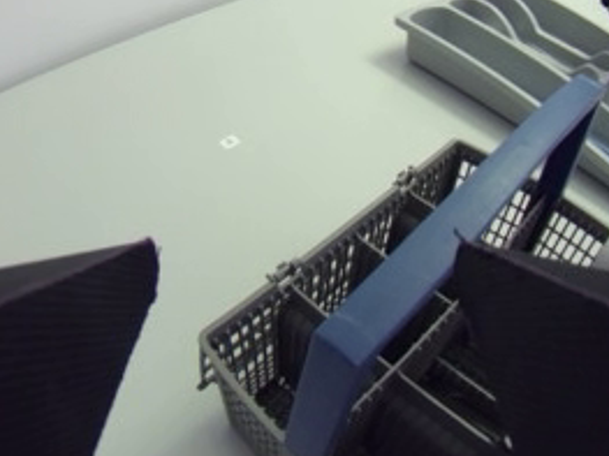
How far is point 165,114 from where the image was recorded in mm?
537

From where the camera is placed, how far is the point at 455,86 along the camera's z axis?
1.915 ft

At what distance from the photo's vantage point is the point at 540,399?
77 millimetres

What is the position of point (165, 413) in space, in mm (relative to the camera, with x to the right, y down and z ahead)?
(-91, 127, 329)

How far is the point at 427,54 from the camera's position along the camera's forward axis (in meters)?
0.585

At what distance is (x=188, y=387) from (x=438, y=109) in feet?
1.299

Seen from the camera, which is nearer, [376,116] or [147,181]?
[147,181]

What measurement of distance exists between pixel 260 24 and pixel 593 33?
0.485m

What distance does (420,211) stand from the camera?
318 mm

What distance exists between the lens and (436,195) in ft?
1.151

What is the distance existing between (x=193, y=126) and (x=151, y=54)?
166 mm

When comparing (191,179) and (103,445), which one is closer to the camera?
(103,445)

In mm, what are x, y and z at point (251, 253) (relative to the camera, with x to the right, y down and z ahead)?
(-43, 21, 422)

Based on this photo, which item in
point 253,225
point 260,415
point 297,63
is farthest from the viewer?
point 297,63

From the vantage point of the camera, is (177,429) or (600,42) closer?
(177,429)

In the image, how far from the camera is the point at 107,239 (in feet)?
1.385

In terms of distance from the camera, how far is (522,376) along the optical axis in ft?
0.271

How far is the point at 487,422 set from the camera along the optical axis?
30.0 cm

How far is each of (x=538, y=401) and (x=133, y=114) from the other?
530mm

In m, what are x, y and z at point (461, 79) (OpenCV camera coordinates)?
(0.182, -0.166, 0.566)

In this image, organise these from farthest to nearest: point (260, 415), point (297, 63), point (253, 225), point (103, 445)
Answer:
point (297, 63)
point (253, 225)
point (103, 445)
point (260, 415)

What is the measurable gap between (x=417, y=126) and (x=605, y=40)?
359mm

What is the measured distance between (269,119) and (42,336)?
486 millimetres
